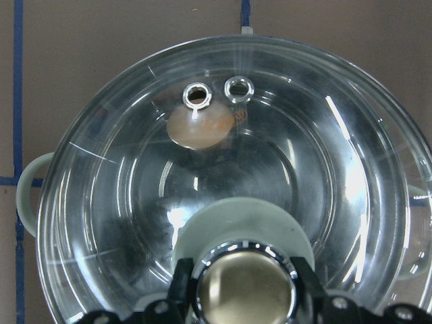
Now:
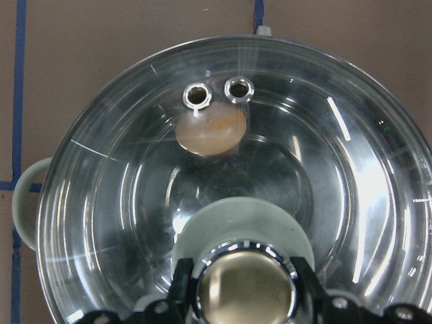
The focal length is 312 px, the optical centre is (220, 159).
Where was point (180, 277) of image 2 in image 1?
on the gripper
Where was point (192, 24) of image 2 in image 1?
[182, 24]
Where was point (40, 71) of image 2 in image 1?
[38, 71]
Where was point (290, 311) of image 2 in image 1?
moved
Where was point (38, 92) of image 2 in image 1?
[36, 91]
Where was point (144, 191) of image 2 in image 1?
[138, 183]
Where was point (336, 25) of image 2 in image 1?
[319, 23]
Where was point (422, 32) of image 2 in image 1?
[401, 28]
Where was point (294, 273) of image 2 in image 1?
moved
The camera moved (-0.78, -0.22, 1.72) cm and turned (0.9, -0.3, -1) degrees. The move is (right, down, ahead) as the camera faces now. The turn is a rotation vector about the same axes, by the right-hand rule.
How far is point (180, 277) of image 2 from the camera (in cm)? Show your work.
Same point in image 1: it moves with the camera, so can't triangulate
Depth by eye ≈ 13.5 cm
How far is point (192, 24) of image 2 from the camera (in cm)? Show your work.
Same point in image 1: (182, 24)
Lens distortion: small
Corrected for the turn = (182, 24) rotated by (-0.9, 0.3, 1) degrees = (186, 29)
Shift in x = 186 - 192 = -6 px, too small to triangulate
Depth by eye ≈ 31.5 cm
